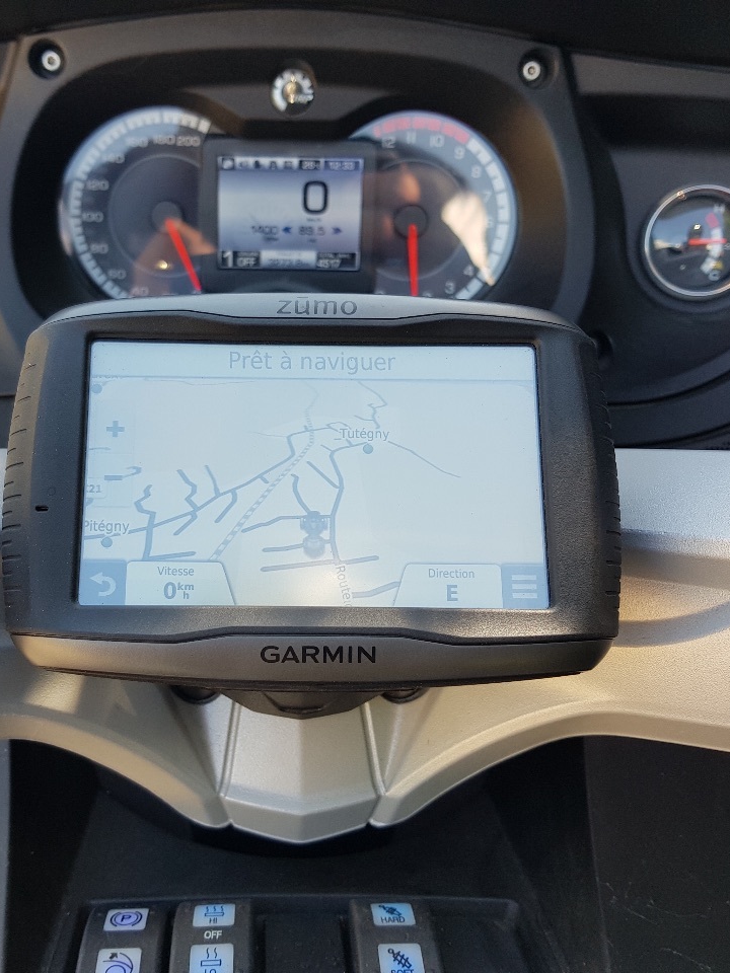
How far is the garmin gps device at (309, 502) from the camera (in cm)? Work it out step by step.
Edge pixels: (1, 502), (617, 502)
True size ≈ 15.5 cm
Apparent size = 617 - 1 = 616 px
Focal length ≈ 970 px
Depth = focal length · true size / apparent size = 970 · 15.5 / 616 = 24.4 cm
